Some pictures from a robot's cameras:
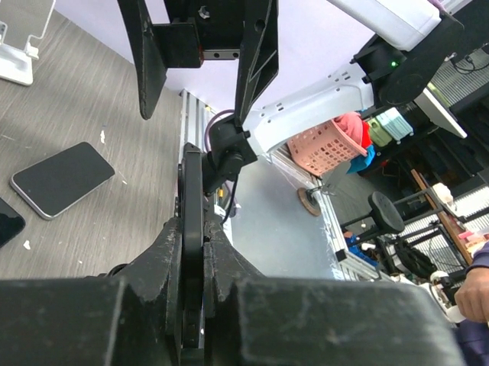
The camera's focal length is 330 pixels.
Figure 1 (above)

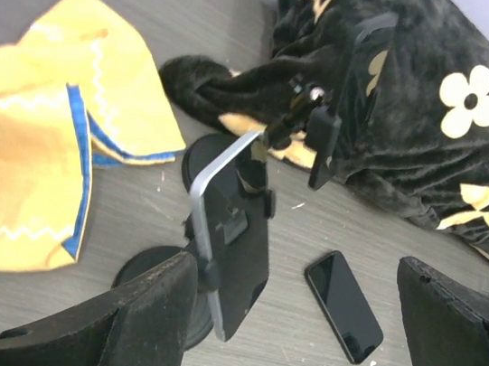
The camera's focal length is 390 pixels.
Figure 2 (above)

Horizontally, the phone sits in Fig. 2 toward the right.
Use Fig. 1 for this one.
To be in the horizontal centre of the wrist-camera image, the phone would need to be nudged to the right.
